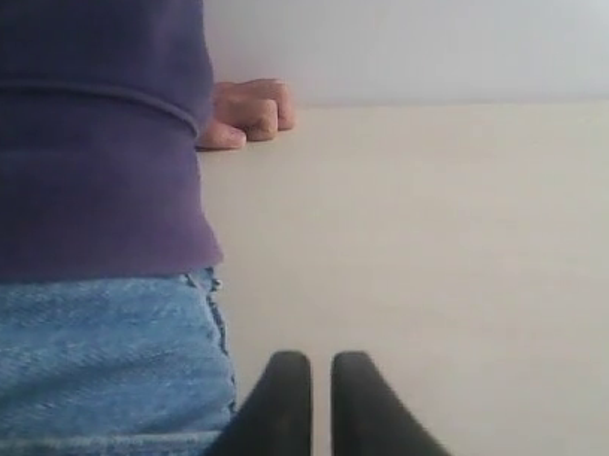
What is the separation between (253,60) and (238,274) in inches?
12.09

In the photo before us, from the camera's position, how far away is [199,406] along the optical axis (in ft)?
0.61

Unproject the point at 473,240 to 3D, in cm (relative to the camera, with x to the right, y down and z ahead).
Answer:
(11.2, 0.8, 48.3)

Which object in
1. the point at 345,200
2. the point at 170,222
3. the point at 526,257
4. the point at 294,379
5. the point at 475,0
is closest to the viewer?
the point at 294,379

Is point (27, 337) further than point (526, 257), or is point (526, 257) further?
point (526, 257)

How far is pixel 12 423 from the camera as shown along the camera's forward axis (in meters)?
0.15

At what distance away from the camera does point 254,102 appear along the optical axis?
62.0cm

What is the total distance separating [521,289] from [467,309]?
0.120 feet

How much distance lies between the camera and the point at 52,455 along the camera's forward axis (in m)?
0.15

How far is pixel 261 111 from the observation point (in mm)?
620

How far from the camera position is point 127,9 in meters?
0.18

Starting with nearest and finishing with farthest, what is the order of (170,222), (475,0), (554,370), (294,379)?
(294,379), (170,222), (554,370), (475,0)

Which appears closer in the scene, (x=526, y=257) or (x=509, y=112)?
(x=526, y=257)

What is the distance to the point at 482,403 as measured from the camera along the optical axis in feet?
1.18

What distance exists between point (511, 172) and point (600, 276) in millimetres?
146

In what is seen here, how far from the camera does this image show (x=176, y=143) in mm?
211

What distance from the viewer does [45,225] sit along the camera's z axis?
0.551ft

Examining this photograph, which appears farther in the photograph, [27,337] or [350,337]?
[350,337]

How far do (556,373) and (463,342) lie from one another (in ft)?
0.17

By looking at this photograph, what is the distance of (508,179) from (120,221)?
0.42 metres

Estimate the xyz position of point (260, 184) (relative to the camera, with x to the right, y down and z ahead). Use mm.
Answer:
(-35, -35, 592)

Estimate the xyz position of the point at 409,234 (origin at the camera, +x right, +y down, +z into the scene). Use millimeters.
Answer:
(72, 5, 500)
